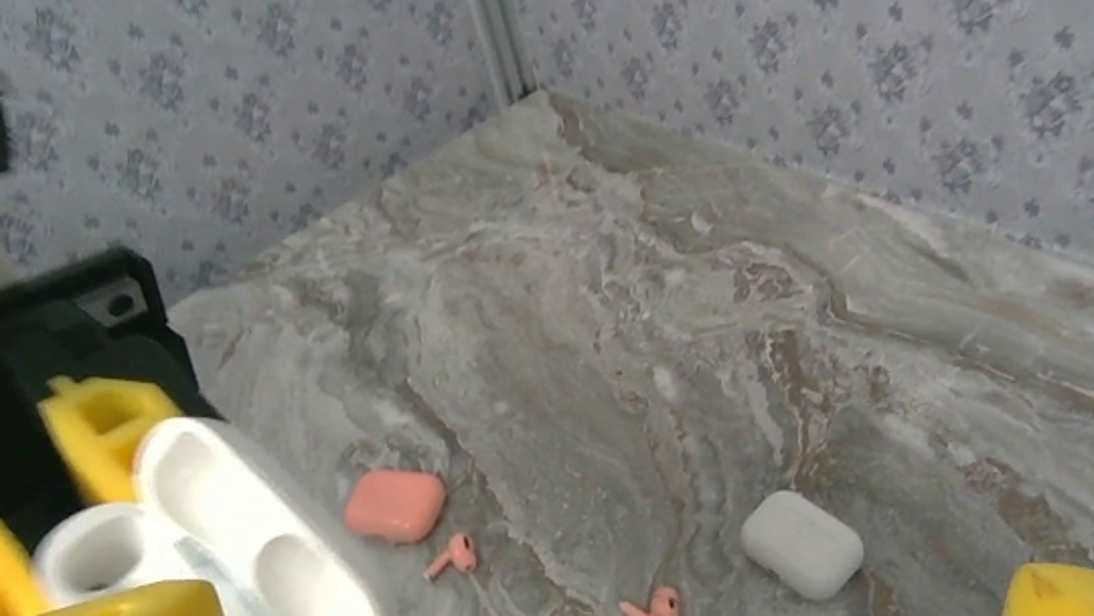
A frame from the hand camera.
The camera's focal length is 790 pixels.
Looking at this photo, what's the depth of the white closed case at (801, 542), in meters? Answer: 0.407 meters.
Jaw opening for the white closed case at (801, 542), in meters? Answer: 0.058 meters.
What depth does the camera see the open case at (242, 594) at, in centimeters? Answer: 13.5 centimeters.
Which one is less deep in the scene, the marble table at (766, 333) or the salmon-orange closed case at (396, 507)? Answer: The salmon-orange closed case.
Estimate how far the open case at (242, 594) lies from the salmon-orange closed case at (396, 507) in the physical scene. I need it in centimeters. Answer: 35.2 centimeters.
